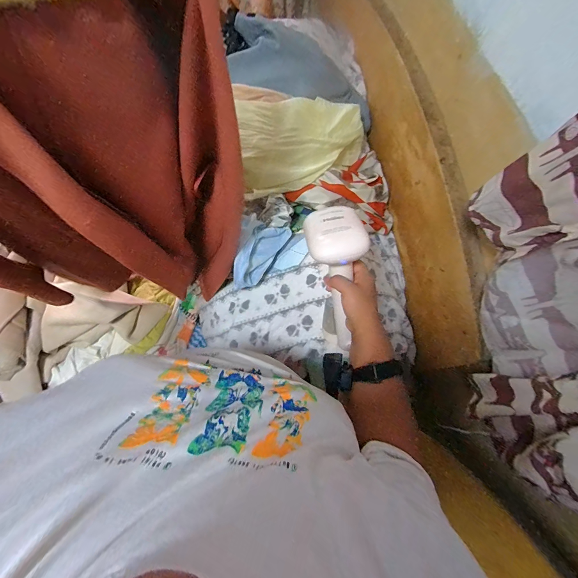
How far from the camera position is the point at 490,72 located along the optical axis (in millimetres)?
527

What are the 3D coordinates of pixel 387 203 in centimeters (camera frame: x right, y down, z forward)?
(29.2, -25.4, 87.3)

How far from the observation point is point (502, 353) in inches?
22.74

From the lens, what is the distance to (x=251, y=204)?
29.19 inches

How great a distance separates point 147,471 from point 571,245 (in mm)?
610

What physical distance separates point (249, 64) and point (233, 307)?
626mm

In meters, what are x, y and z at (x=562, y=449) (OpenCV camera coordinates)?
(0.385, 0.226, 0.412)

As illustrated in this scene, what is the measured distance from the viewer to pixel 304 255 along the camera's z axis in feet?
2.42

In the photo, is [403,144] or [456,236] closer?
[456,236]

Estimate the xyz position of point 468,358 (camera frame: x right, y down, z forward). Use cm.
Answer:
(40.5, 15.7, 66.4)

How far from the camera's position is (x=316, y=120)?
2.489ft

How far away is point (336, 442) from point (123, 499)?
0.631 ft

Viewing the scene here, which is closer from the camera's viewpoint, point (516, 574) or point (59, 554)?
point (59, 554)

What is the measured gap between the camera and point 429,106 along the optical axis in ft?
2.19

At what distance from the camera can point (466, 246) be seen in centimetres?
61.5

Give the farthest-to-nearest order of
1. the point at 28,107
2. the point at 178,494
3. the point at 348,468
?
the point at 28,107, the point at 348,468, the point at 178,494

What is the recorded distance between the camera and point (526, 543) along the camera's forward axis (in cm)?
47.1

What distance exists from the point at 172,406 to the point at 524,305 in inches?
22.88

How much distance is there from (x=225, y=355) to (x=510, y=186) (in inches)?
19.70

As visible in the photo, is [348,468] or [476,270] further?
[476,270]

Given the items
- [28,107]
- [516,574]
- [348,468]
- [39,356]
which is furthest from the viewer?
[39,356]

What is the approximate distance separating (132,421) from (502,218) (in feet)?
1.89

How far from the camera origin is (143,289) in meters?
0.97
